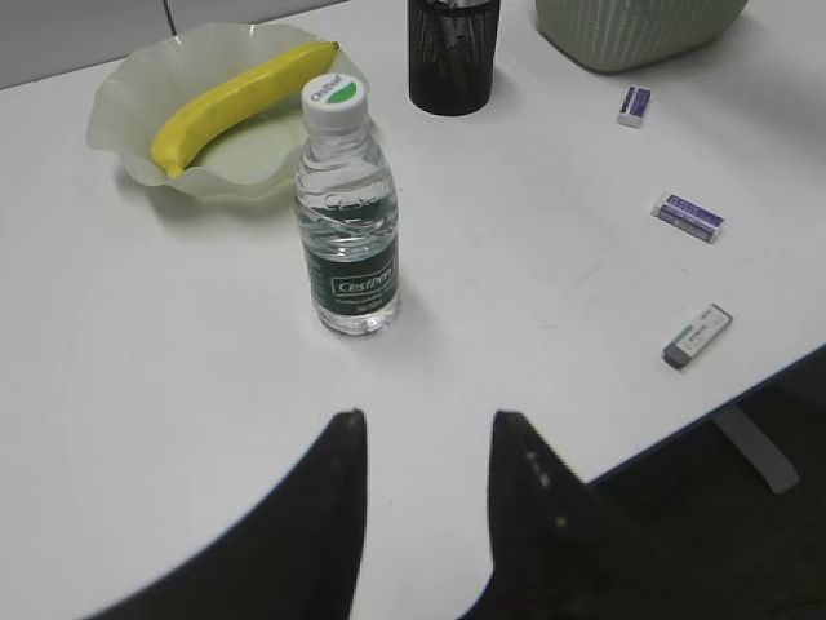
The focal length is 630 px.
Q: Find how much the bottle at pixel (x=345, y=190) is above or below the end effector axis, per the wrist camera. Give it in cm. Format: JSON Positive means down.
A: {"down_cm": -0.5}
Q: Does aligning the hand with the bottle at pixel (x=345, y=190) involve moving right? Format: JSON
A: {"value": false}
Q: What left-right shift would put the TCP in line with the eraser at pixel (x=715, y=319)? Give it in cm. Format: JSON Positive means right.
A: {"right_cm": 19.2}
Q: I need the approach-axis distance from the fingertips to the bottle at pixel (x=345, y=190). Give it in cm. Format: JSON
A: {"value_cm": 21.9}
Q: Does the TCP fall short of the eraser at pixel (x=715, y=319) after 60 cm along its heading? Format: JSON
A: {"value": false}
